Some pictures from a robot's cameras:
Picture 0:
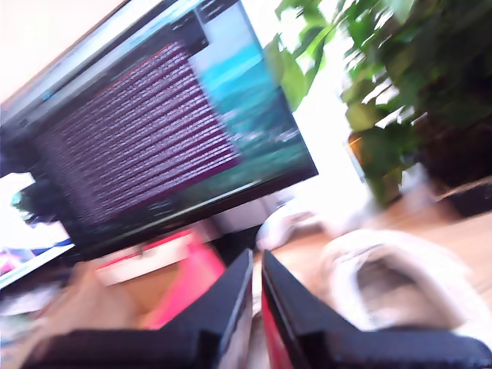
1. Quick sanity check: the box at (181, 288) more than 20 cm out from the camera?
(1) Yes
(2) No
1
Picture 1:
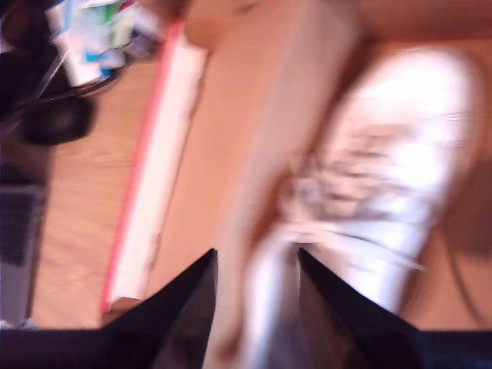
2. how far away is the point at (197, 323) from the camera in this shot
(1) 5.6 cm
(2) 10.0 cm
2
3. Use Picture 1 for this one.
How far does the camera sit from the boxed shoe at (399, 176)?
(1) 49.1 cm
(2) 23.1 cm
2
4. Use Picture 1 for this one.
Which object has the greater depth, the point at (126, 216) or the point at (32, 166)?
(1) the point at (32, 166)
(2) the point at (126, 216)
1
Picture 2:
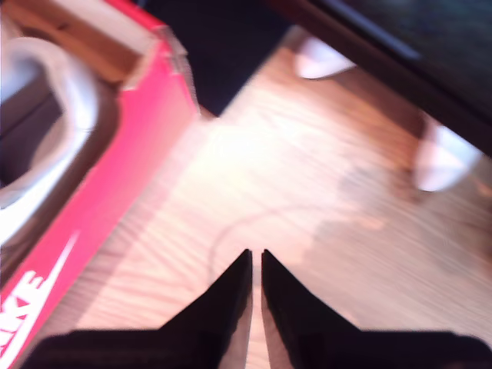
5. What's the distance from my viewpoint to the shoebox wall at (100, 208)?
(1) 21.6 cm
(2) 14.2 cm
1
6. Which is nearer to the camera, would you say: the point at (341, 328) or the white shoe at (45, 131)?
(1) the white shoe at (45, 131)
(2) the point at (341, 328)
2
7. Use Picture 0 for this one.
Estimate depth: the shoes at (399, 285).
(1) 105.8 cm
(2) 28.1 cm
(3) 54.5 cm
2
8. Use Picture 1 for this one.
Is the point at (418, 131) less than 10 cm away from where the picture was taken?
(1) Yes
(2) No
2
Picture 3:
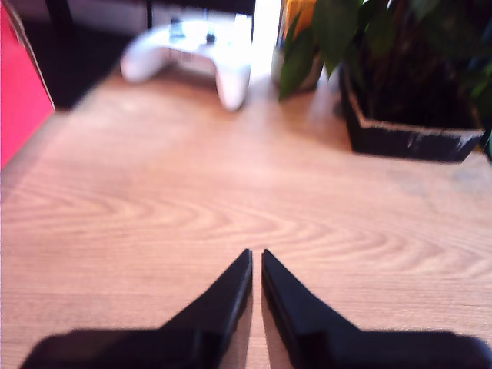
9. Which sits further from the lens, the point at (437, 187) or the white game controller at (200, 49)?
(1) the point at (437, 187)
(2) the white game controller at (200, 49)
2
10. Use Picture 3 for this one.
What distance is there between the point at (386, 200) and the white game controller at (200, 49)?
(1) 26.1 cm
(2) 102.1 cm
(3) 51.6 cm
1
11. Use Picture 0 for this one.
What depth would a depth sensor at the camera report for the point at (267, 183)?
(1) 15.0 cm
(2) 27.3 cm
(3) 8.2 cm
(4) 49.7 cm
4
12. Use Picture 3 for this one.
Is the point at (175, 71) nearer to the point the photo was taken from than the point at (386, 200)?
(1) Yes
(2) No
2
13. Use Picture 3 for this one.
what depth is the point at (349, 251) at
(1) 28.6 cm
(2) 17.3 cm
1
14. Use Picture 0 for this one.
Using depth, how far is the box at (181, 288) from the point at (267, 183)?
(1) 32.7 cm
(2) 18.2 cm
2
